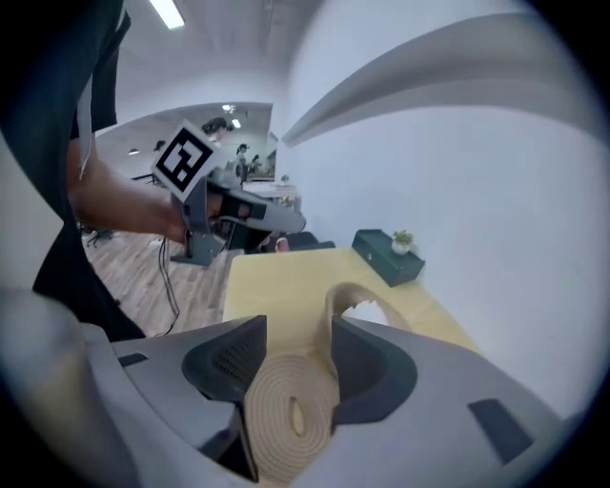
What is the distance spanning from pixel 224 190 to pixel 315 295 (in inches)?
12.64

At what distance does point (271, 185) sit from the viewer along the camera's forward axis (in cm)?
159.9

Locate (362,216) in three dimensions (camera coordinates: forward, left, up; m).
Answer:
(0.712, -0.302, 0.138)

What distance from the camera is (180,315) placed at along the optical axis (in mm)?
849

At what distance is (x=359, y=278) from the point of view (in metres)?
0.436

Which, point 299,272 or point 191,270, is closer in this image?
point 299,272

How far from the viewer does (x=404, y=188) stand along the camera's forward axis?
1.525 feet

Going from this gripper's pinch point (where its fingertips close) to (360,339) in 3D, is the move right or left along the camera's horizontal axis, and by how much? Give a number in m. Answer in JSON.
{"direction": "right", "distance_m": 0.041}

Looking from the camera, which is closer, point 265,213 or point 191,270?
point 265,213

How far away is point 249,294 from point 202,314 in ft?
3.087

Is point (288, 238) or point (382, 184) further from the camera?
point (288, 238)

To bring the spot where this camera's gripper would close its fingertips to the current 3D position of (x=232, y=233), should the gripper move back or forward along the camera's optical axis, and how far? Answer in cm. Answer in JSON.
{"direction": "forward", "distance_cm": 8.4}

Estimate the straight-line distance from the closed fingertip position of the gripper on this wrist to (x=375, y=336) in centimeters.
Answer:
6.0

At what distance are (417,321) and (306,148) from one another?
66.49 inches

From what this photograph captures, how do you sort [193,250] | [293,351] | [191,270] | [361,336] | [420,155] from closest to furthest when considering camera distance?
1. [361,336]
2. [193,250]
3. [293,351]
4. [420,155]
5. [191,270]

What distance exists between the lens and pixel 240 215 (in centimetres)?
15.1

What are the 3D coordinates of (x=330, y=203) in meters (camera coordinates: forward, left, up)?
(1.025, -0.189, 0.292)

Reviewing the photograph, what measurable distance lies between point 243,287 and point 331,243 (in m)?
0.552

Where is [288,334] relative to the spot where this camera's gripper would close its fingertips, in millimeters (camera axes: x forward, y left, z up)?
(164, 26, -135)

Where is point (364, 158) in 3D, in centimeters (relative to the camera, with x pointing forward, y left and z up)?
(64.6, -30.7, 43.2)

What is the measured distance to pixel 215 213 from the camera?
145mm

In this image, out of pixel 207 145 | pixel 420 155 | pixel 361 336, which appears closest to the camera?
pixel 361 336

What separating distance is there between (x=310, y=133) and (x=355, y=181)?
3.172 ft

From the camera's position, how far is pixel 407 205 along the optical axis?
0.463 m

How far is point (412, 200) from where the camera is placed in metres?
0.441

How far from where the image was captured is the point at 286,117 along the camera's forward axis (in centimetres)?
158.3

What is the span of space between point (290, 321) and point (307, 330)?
42 mm
